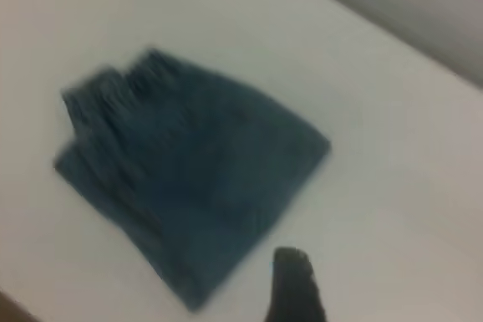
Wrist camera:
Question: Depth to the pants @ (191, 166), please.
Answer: 61.9 cm from the camera.

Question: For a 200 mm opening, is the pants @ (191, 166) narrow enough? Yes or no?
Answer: no

